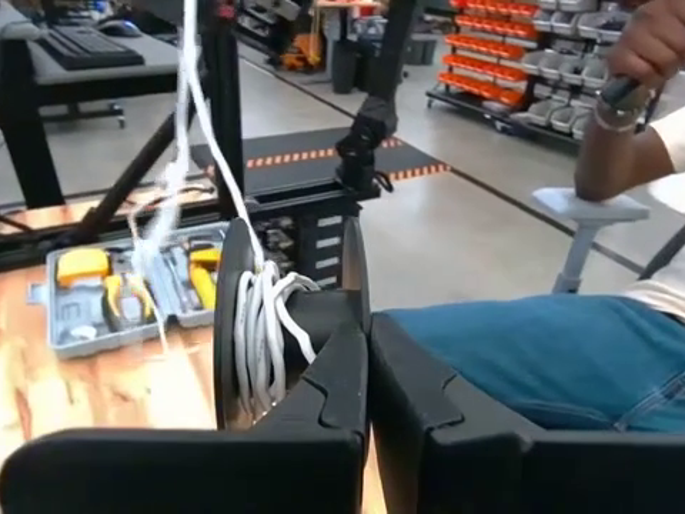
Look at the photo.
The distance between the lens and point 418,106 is 4.21 meters.
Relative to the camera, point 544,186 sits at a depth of 2.84 meters.
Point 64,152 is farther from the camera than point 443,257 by 0.81 meters.
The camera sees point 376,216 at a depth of 2.40 meters.
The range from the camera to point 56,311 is 0.51 meters.
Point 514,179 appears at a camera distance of 2.90 meters.
